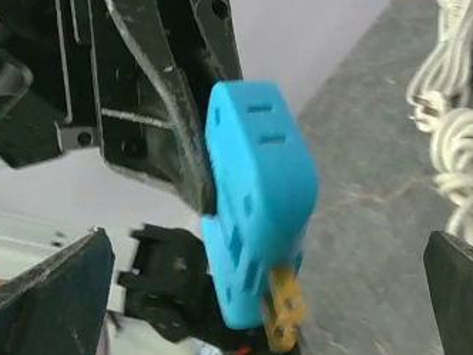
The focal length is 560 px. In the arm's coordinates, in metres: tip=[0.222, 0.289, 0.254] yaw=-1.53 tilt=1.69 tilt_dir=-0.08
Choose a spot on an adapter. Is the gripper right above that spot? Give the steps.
Adapter: pixel (258, 197)
Spot straight below the gripper: (269, 247)
Offset right in the image ~ 0.014 m
Offset up in the image ~ -0.005 m (as if seen from straight overhead; perspective puts the point's pixel above the landing spot)
Image right, in the arm's axes = (cos(yaw), sin(yaw)) = (cos(-1.53), sin(-1.53)) = (0.041, -0.999)
Image up, in the arm's axes = (-sin(yaw), cos(yaw)) = (0.999, 0.041)
Move = offset right * image right + offset up * image up = 0.014 * (0.041, -0.999) + (-0.005) * (0.999, 0.041) = (-0.004, -0.014) m
Goal = tip + move = (0.222, 0.289) + (-0.004, -0.014) = (0.218, 0.275) m
Distance to move = sqrt((-0.004)**2 + (-0.014)**2) = 0.015 m
Lined up (within 0.02 m)? 0.015 < 0.02, so yes
